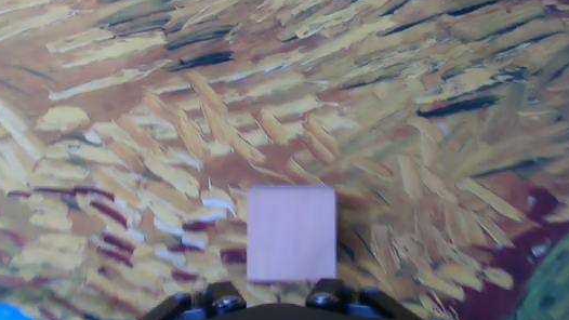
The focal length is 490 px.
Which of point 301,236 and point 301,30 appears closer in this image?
point 301,236

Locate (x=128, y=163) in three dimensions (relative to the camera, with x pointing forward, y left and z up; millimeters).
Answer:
(371, 119, -3)

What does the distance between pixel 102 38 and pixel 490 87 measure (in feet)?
0.979

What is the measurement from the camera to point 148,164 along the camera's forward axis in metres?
0.372

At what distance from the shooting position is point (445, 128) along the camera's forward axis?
0.377 metres

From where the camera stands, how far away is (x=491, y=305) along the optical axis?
380mm

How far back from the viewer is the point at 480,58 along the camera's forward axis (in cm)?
37.6

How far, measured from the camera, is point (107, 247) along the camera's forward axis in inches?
14.64

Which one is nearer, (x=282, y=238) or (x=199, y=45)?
(x=282, y=238)

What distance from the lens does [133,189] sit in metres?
0.371

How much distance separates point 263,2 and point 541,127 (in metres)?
0.234

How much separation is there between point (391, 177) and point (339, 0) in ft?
0.465

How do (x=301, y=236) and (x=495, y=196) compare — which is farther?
(x=495, y=196)

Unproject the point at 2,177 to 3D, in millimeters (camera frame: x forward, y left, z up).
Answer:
(369, 211, -13)

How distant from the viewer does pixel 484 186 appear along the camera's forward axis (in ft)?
1.241

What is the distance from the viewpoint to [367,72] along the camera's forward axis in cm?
37.5

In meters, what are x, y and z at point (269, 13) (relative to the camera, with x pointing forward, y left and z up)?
(0.372, 0.011, 0.112)

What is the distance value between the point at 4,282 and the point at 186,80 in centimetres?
20.4

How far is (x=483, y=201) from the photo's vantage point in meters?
0.378

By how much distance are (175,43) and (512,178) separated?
278mm

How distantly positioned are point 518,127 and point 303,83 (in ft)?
0.555
